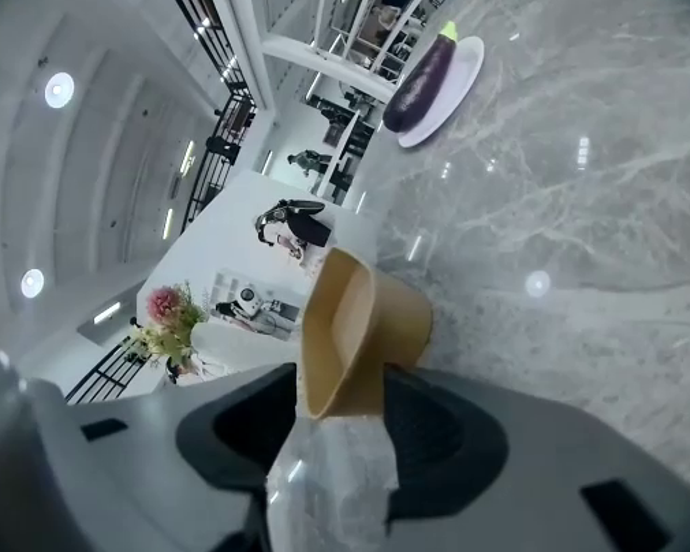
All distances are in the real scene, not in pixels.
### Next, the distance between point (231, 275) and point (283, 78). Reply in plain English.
3.93 metres

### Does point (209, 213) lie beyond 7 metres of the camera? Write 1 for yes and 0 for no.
0

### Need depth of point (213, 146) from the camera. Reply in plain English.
Its depth is about 3.61 metres.

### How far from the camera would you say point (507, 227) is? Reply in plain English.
Its depth is about 0.08 metres.

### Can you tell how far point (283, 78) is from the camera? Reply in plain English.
Approximately 2.95 metres.

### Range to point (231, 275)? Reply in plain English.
3.23 metres or so.

